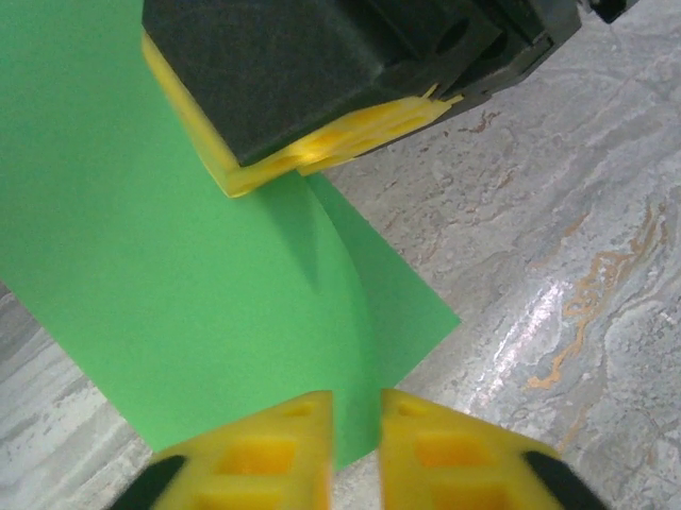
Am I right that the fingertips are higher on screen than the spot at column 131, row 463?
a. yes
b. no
a.
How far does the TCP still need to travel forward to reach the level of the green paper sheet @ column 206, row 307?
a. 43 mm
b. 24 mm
a.
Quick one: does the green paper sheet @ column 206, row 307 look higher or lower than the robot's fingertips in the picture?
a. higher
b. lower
a.
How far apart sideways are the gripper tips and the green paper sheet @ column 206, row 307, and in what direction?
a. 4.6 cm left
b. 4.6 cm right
a.
